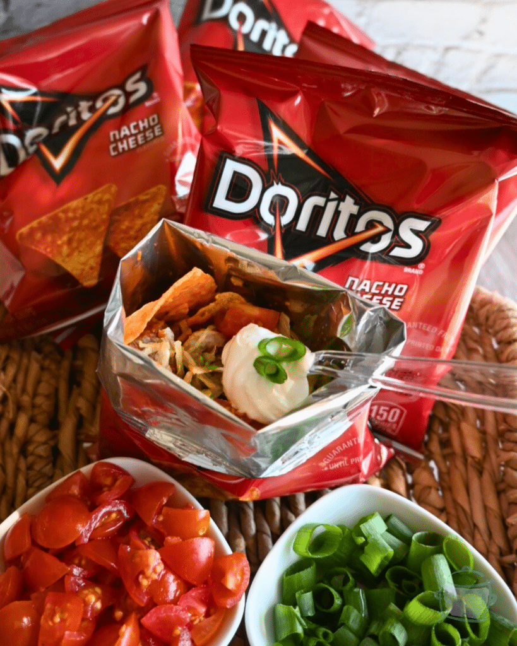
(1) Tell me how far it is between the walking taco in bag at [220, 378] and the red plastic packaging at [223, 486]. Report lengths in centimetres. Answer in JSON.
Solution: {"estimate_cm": 4.5}
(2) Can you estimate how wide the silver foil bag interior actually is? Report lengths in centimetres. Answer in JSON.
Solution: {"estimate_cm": 10.3}
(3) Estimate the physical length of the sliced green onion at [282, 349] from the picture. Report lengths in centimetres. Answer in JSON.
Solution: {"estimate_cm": 1.7}
